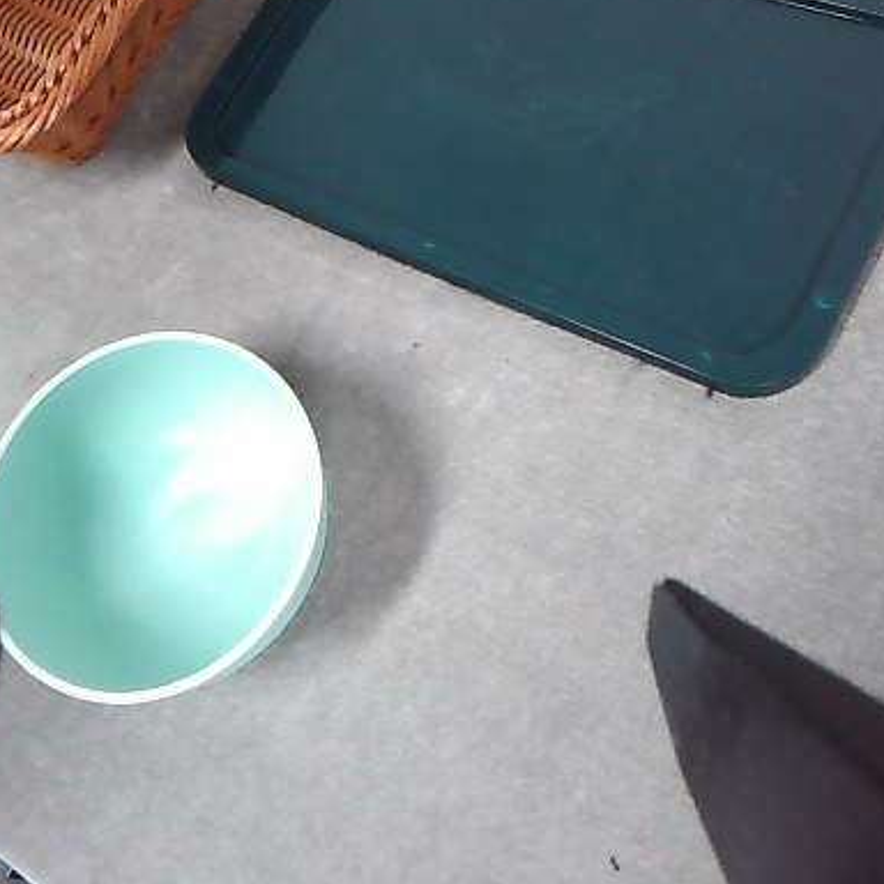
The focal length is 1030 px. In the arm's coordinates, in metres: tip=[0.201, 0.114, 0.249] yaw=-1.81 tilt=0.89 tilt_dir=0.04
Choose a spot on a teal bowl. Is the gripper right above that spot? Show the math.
Teal bowl: pixel (148, 512)
Going straight down, the gripper lands at: (556, 792)
Gap right in the picture ≈ -0.142 m
Gap up in the picture ≈ 0.099 m
Picture right, in the arm's axes = (cos(yaw), sin(yaw)) = (cos(-1.81), sin(-1.81)) = (-0.237, -0.972)
Picture up, in the arm's axes = (-sin(yaw), cos(yaw)) = (0.972, -0.237)
Move = gap right × picture right + gap up × picture up = -0.142 × (-0.237, -0.972) + 0.099 × (0.972, -0.237) = (0.130, 0.115) m
Goal = tip + move = (0.201, 0.114) + (0.130, 0.115) = (0.331, 0.229) m
Distance to move = √(0.130² + 0.115²) = 0.174 m
Lined up (within 0.02 m)? 0.174 ≥ 0.02, so no
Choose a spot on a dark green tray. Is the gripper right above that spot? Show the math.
Dark green tray: pixel (583, 127)
Going straight down, the gripper lands at: (556, 792)
Gap right in the picture ≈ 0.033 m
Gap up in the picture ≈ 0.233 m
Picture right, in the arm's axes = (cos(yaw), sin(yaw)) = (cos(-1.81), sin(-1.81)) = (-0.237, -0.972)
Picture up, in the arm's axes = (-sin(yaw), cos(yaw)) = (0.972, -0.237)
Move = gap right × picture right + gap up × picture up = 0.033 × (-0.237, -0.972) + 0.233 × (0.972, -0.237) = (0.219, -0.087) m
Goal = tip + move = (0.201, 0.114) + (0.219, -0.087) = (0.420, 0.027) m
Distance to move = √(0.219² + (-0.087)²) = 0.236 m
Lined up (within 0.02 m)? 0.236 ≥ 0.02, so no
